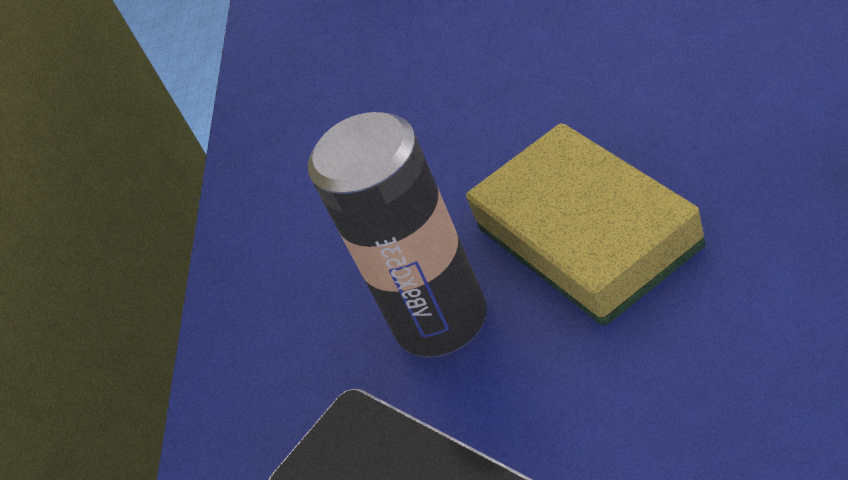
<question>Where along the depth axis is the sponge at (587, 222), counting from the camera?
(A) 45.9in (B) 89.8in (C) 23.5in</question>
<answer>C</answer>
<question>Which one is less deep in the scene, point (472, 319) or point (47, 387)?
(A) point (472, 319) (B) point (47, 387)</question>
<answer>A</answer>
<question>What's the front-to-back distance from point (329, 146) to point (249, 292), relative to the camera?
(A) 3.4in (B) 1.9in (C) 5.9in (D) 1.1in</question>
<answer>C</answer>
